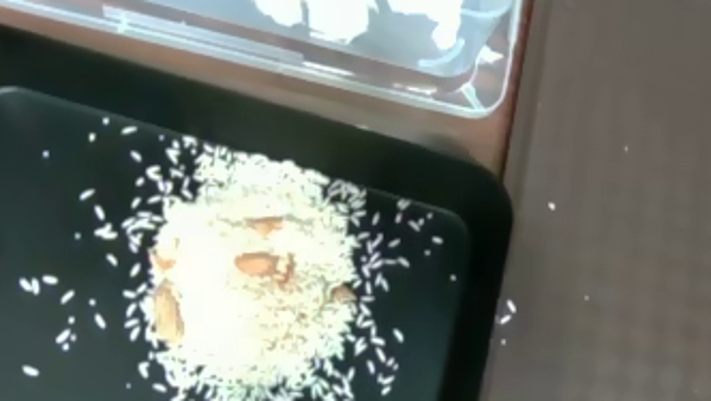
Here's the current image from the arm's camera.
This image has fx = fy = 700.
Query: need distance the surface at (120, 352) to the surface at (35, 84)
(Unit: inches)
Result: 5
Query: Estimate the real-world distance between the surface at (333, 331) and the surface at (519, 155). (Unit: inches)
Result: 5
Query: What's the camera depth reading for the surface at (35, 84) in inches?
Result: 14
